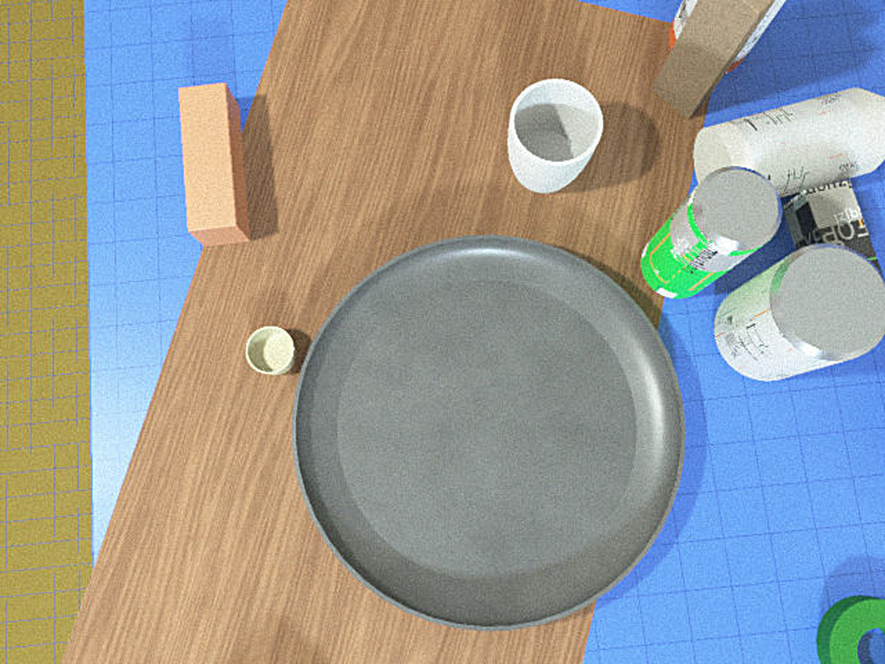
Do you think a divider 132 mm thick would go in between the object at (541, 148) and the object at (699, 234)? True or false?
false
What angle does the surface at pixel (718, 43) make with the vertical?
approximately 0°
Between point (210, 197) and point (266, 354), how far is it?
approximately 121 mm
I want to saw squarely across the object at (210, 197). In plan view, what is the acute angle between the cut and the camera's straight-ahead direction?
approximately 83°
